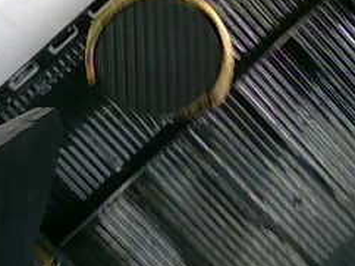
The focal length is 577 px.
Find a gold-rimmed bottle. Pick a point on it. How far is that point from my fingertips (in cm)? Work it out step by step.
Where the fingertips would meet: pixel (215, 121), depth ≈ 14.9 cm
Gold-rimmed bottle: pixel (159, 50), depth ≈ 17.2 cm
Ahead = object depth − fingertip depth = 17.2 − 14.9 = 2.3 cm
Right of the fingertips ≈ -1.8 cm
Down from the fingertips ≈ -1.9 cm
Total distance = √(ahead² + right² + down²) = √(2.3² + (-1.8)² + (-1.9)²) = 3.5 cm
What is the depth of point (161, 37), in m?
0.172
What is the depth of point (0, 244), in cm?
11.2
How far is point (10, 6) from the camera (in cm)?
33.6
